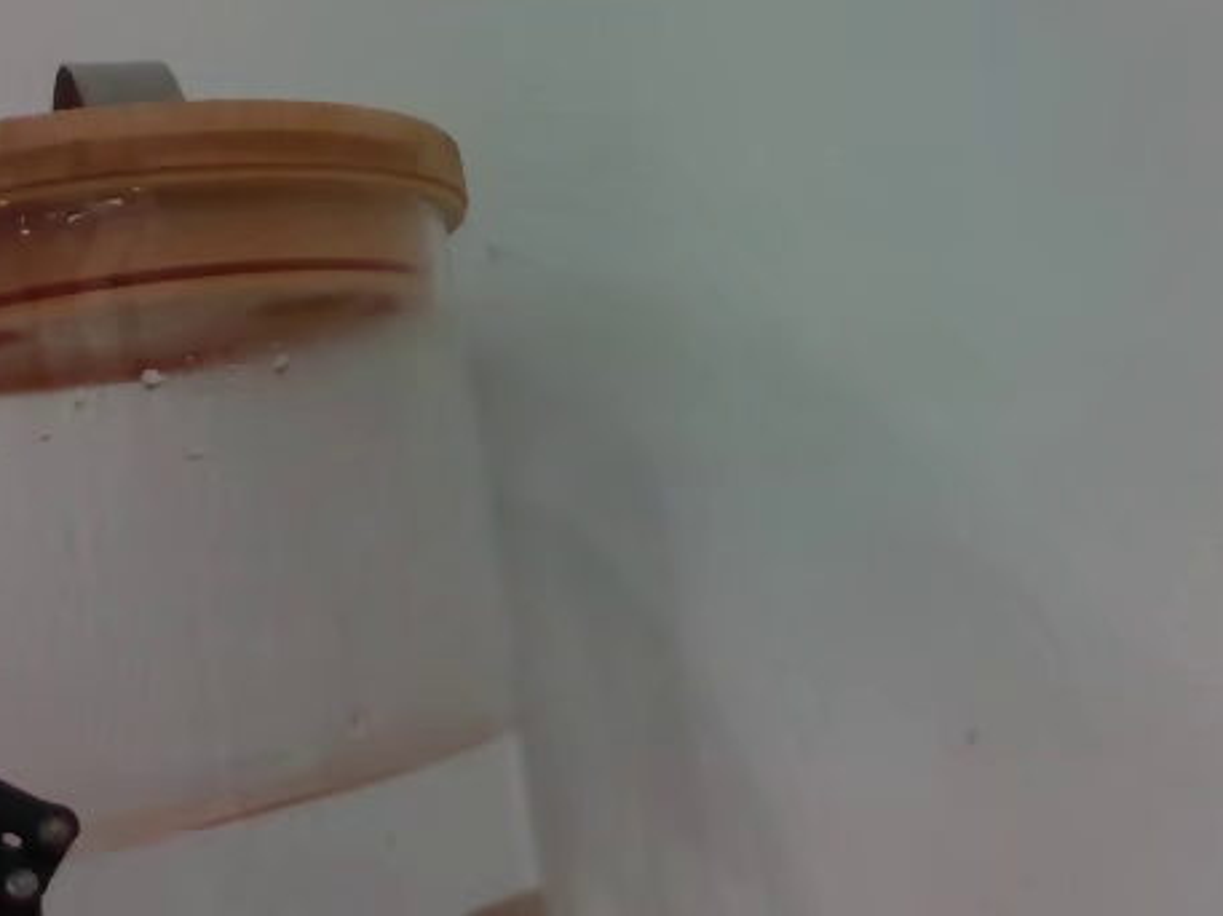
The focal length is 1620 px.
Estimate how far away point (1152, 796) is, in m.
0.390
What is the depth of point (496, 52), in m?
0.474
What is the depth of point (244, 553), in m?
0.313
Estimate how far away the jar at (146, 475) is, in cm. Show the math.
True size ≈ 13.2 cm
Endpoints: (115, 105), (177, 831)
Apparent size = √((177 − 115)² + (831 − 105)²) = 729 px
Depth = focal length × true size ÷ apparent size = 1620 × 13.2 ÷ 729 = 29.3 cm
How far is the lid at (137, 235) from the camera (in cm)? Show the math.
True size ≈ 5.0 cm
Endpoints: (124, 106), (152, 367)
Apparent size = √((152 − 124)² + (367 − 106)²) = 262 px
Depth = focal length × true size ÷ apparent size = 1620 × 5.0 ÷ 262 = 30.9 cm
